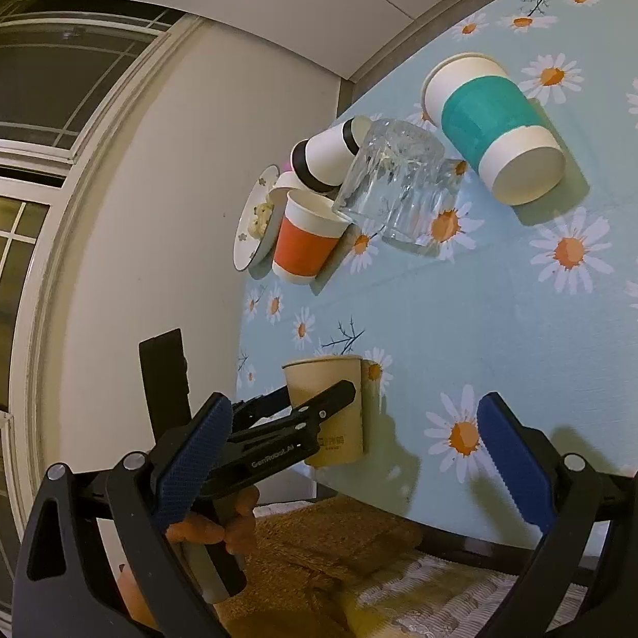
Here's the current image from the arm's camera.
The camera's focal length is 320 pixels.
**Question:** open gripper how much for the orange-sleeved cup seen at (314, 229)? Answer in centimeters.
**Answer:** around 6.2 cm

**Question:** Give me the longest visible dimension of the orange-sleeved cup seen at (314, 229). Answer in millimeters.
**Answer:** around 105 mm

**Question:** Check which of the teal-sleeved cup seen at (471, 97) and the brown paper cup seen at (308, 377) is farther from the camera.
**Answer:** the brown paper cup

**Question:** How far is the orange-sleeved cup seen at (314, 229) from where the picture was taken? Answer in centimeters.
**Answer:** around 31.1 cm

